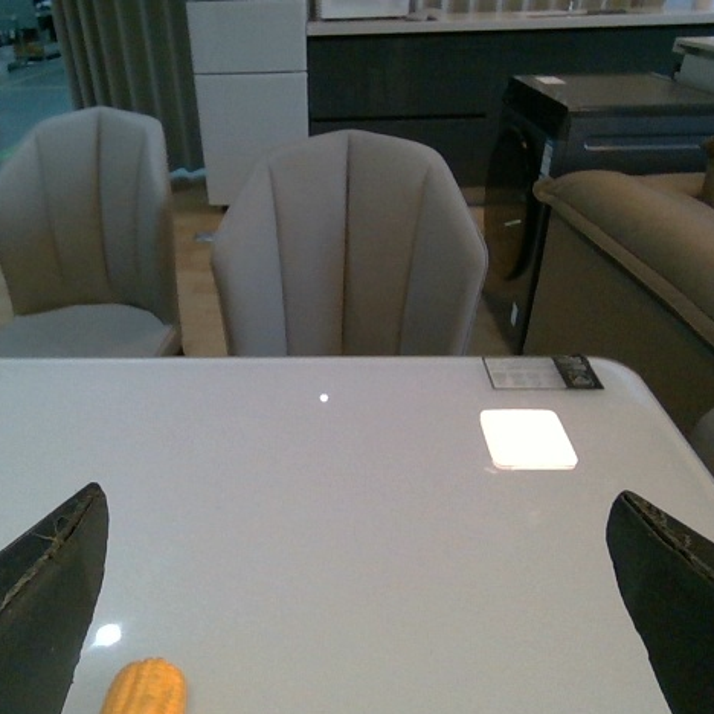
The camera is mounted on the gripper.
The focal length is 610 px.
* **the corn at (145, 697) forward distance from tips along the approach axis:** 15.0 cm
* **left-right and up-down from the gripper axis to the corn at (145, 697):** 11.0 cm to the left, then 29.6 cm down
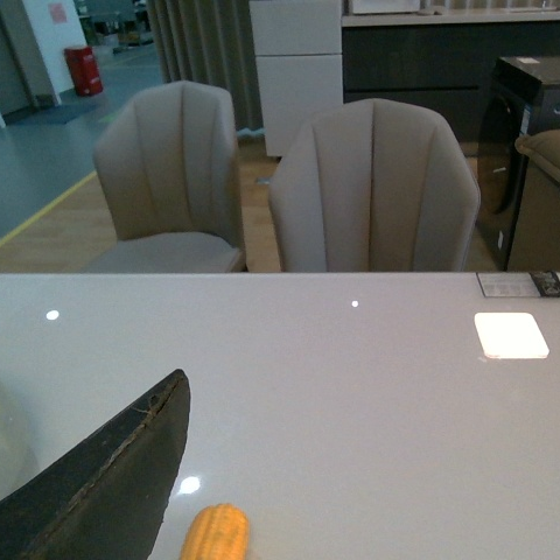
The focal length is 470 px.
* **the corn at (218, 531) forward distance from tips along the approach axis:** 15.1 cm
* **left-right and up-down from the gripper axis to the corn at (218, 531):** 11.0 cm to the left, then 29.5 cm down
